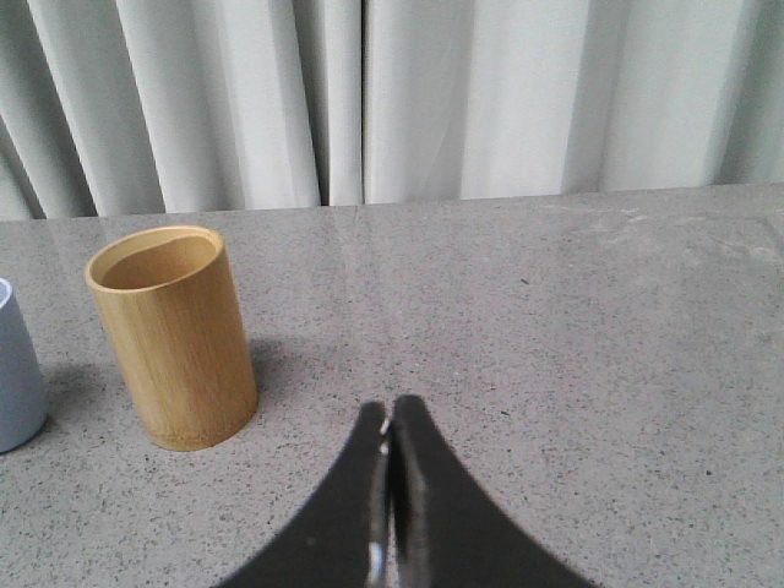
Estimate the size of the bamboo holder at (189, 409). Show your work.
Real size ≈ 14.6 cm
Edge pixels: (148, 230), (198, 448)
Size in pixels = √((198 - 148)² + (448 - 230)²) = 224 px
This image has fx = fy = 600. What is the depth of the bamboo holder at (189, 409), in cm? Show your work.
Depth = focal length · real size / size in pixels = 600 · 14.6 / 224 = 39.1 cm
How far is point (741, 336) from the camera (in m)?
0.474
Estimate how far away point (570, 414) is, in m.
0.413
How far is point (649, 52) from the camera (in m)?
0.661
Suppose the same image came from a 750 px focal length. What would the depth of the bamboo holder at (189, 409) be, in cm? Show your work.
Depth = focal length · real size / size in pixels = 750 · 14.6 / 224 = 48.9 cm
